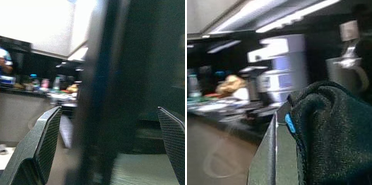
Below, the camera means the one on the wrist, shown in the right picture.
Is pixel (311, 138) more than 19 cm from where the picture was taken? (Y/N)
N
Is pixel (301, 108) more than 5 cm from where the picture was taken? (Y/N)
Y
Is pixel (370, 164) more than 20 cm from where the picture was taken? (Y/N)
N
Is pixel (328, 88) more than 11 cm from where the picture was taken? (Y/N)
N
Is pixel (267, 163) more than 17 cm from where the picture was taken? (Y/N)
N
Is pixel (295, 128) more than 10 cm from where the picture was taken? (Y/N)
N
